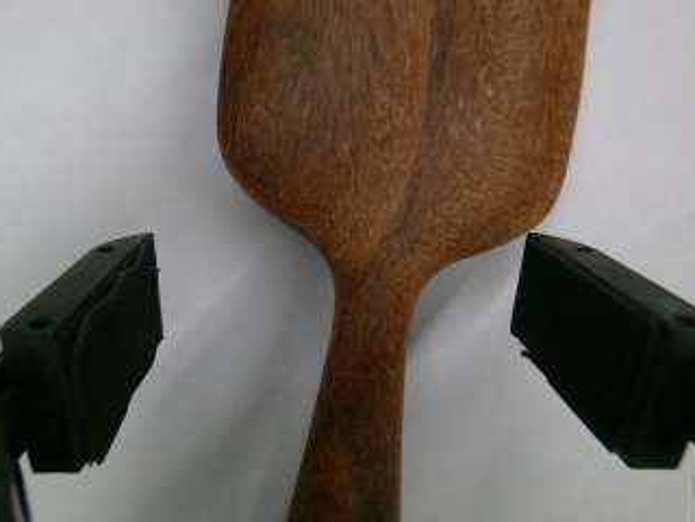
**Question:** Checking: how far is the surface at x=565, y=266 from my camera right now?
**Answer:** ~9 centimeters

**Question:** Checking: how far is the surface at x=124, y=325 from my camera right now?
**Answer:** ~8 centimeters

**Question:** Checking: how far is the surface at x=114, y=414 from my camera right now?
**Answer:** ~7 centimeters

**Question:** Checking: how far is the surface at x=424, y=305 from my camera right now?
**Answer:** ~14 centimeters

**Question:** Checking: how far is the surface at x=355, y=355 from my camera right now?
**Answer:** ~10 centimeters

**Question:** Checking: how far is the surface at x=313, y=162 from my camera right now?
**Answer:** ~10 centimeters

